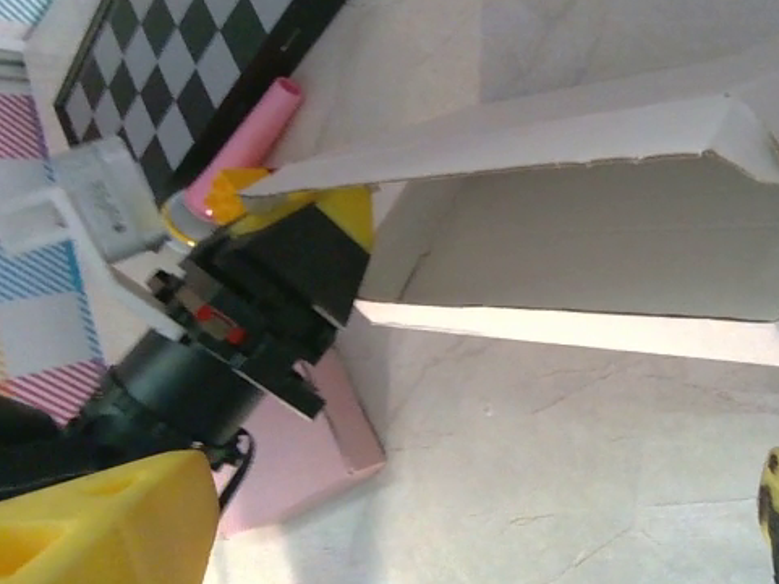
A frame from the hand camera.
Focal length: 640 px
In the photo, do the fingertips sit to the right or to the left of the pink tube at column 258, row 135?
right

Which way does the pink tube at column 258, row 135 have to go in the picture to reach the pink rectangular block at column 308, row 460? Up or down?
down

Are my jaws positioned on the right of the pink rectangular block at column 308, row 460?
yes

